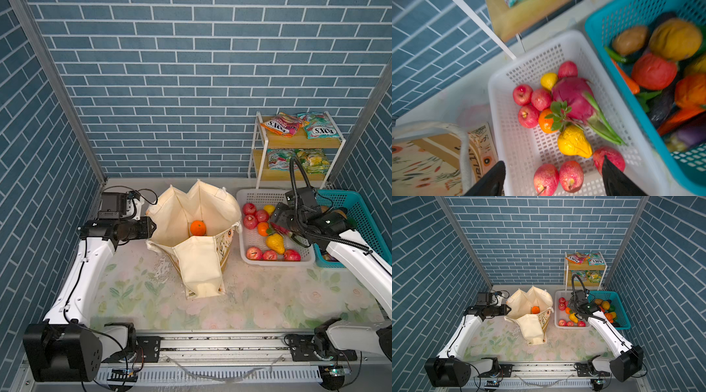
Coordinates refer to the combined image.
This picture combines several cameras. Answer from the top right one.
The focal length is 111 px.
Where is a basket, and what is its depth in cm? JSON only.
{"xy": [526, 149], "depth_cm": 29.6}
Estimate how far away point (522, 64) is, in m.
0.295
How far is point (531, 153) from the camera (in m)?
0.307
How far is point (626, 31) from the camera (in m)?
0.283
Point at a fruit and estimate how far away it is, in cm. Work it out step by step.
Location: (571, 175)
Endpoints: (559, 177), (584, 176)
Apparent span = sqrt((584 - 559)^2 + (177 - 176)^2) = 25 px
Physical span ≈ 5.2 cm
Depth = focal length * physical span / apparent span = 111 * 5.2 / 25 = 23.1 cm
